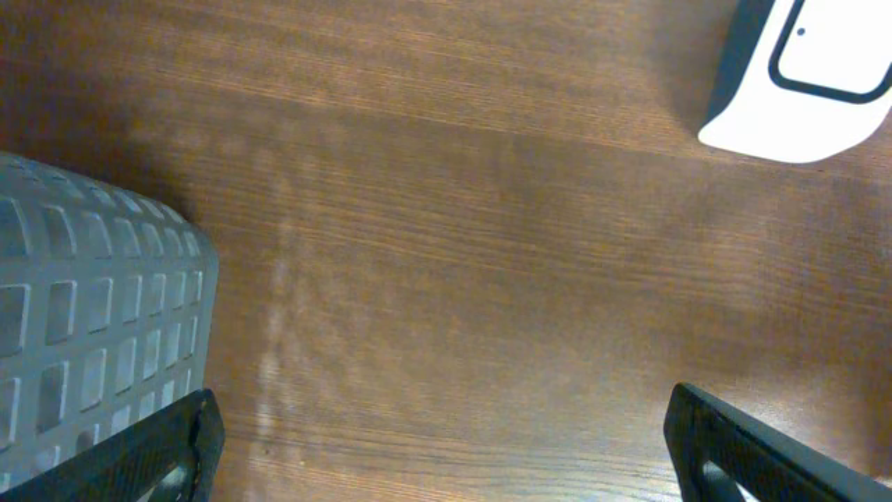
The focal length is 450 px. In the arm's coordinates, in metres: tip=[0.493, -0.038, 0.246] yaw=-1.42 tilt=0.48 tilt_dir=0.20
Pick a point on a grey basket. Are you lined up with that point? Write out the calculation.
Grey basket: pixel (109, 264)
Spot straight below the gripper: (456, 303)
Offset right in the image: about -0.160 m
Offset up in the image: about 0.029 m
Image right, in the arm's axes = (cos(yaw), sin(yaw)) = (cos(-1.42), sin(-1.42)) = (0.150, -0.989)
Image up, in the arm's axes = (-sin(yaw), cos(yaw)) = (0.989, 0.150)
Move = offset right * image right + offset up * image up = -0.160 * (0.150, -0.989) + 0.029 * (0.989, 0.150) = (0.005, 0.163) m
New position = tip + move = (0.493, -0.038) + (0.005, 0.163) = (0.498, 0.125) m
Length of the move = sqrt(0.005^2 + 0.163^2) = 0.163 m
Lined up (within 0.02 m)? 0.163 >= 0.02, so no
